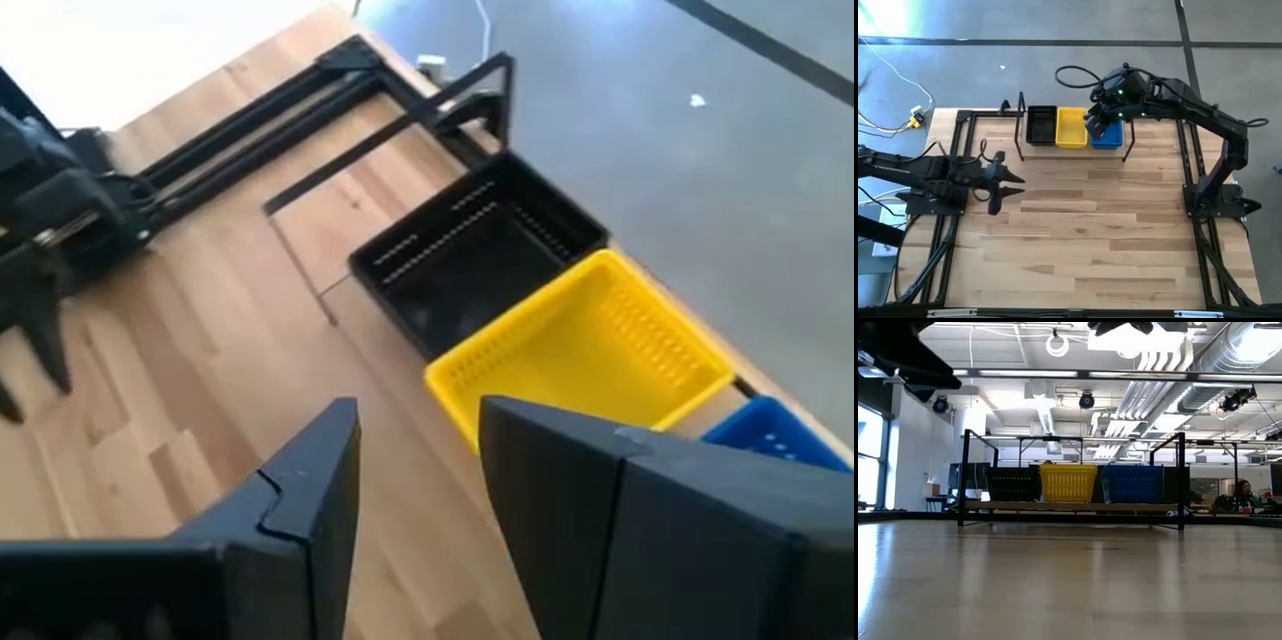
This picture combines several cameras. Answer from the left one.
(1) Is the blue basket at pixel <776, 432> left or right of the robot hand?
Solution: right
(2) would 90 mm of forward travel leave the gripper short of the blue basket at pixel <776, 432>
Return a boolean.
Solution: true
